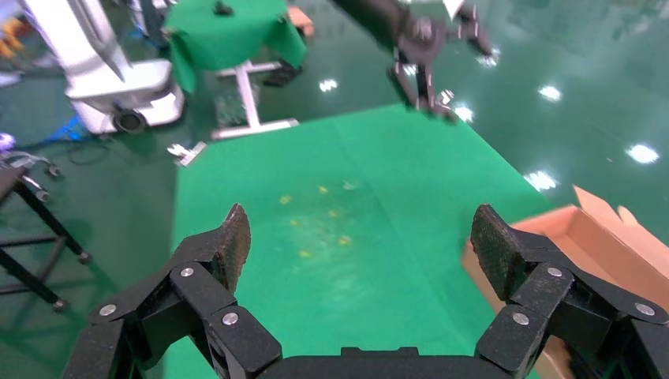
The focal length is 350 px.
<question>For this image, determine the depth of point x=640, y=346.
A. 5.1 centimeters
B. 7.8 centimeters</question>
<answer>B</answer>
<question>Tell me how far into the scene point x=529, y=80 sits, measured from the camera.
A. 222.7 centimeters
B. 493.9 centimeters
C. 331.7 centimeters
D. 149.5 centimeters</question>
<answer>A</answer>
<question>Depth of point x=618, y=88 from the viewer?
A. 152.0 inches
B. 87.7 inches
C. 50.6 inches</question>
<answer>B</answer>
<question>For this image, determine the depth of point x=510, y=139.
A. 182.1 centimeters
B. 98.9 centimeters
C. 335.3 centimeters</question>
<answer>A</answer>
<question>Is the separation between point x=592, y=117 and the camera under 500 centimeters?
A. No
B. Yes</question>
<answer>B</answer>
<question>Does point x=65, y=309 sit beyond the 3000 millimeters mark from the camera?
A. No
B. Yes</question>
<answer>A</answer>
